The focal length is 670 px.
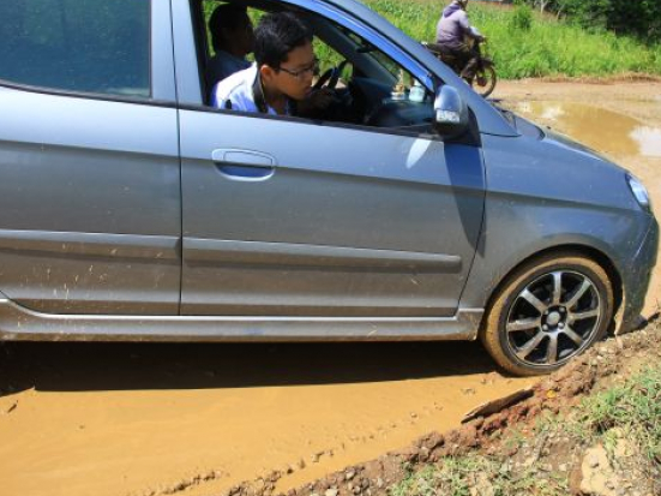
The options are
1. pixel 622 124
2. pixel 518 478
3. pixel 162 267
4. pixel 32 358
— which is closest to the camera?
pixel 518 478

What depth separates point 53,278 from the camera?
292cm

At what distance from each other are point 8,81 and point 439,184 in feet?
5.90

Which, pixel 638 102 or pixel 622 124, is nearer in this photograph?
pixel 622 124

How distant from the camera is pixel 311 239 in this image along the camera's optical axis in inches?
116

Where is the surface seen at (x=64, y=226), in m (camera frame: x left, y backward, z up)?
(1.07, -2.80, 0.09)

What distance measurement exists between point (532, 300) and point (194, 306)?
162 cm

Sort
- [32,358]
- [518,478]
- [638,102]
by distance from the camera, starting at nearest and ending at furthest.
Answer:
[518,478] → [32,358] → [638,102]

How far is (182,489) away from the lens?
8.85 feet

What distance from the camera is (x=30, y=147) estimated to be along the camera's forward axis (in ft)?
8.81

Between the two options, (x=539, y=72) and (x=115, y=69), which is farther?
(x=539, y=72)

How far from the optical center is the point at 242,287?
9.88 ft

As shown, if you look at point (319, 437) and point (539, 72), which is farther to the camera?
point (539, 72)

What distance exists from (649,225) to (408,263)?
1330 mm

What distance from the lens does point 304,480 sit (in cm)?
276

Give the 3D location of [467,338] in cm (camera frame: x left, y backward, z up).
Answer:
(-68, -334, -45)

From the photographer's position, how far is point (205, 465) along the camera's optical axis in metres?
2.84

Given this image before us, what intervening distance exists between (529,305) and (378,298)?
2.65 ft

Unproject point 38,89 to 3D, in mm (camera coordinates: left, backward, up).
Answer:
(1145, -2738, 625)

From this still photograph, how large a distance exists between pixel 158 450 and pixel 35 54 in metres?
1.69

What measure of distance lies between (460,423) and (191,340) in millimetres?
1301

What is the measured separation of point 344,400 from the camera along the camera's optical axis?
332 centimetres

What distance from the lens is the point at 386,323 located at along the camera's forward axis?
127 inches
